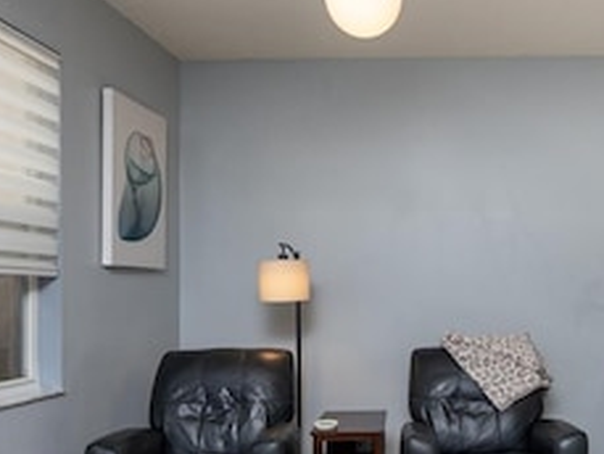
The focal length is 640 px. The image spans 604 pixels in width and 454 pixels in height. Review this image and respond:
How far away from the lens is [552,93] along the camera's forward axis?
4.03 metres

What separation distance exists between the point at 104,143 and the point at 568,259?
109 inches

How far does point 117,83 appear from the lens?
12.8 feet

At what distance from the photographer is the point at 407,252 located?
4.19 metres

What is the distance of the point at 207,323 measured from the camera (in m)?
4.52

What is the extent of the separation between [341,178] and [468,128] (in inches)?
35.5

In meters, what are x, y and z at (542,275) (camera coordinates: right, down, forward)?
(1.60, 0.32, 3.95)

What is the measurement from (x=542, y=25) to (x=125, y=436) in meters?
3.07

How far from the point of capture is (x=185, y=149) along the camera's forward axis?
463 centimetres

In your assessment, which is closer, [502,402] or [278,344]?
[502,402]

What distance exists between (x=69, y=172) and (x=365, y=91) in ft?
6.13

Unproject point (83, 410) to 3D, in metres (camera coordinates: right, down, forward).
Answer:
(-0.98, 0.91, 3.39)

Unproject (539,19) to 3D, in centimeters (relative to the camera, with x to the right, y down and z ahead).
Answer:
(135, -115, 346)

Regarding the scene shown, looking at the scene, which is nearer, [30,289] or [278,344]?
[30,289]

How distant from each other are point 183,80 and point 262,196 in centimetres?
93

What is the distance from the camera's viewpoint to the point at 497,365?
3.39m

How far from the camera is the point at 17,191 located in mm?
3067

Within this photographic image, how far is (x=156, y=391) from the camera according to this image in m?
3.74

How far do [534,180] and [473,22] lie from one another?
3.57 feet

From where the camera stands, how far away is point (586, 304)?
385 cm
